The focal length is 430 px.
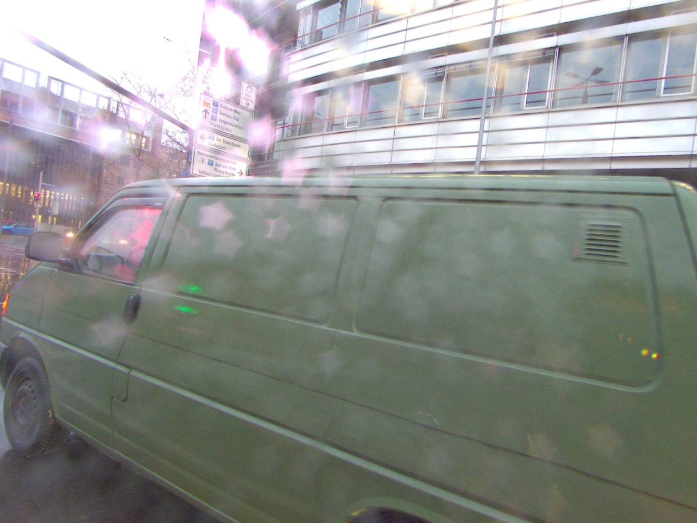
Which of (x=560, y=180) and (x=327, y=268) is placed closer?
(x=560, y=180)

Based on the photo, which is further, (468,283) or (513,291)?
(468,283)

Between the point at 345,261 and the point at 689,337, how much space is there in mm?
1072

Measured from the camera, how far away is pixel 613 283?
113cm

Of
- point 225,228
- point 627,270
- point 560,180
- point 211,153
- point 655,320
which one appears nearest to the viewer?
point 655,320

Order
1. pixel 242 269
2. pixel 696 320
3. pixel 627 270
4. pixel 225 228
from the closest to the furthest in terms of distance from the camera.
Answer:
pixel 696 320 < pixel 627 270 < pixel 242 269 < pixel 225 228

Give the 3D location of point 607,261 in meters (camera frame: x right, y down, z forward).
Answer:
(0.79, 0.00, 1.27)

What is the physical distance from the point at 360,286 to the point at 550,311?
0.70 meters

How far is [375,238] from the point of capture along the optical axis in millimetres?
1587

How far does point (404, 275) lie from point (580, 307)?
55 cm

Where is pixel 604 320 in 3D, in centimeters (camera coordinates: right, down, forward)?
(76, 17, 122)

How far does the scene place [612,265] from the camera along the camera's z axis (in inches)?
44.8

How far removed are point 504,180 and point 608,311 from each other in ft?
1.92

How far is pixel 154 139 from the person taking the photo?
15490 mm

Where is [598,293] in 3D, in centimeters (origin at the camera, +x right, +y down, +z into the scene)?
(75, 9, 125)

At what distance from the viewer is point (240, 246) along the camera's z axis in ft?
6.77

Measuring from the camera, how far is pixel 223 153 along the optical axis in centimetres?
1643

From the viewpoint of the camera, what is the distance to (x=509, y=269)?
1.24 meters

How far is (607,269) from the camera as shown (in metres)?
1.14

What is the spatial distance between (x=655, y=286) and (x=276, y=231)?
1412 millimetres

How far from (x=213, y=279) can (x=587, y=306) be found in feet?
5.18

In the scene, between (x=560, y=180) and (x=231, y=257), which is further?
(x=231, y=257)

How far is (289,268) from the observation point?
1.73 m
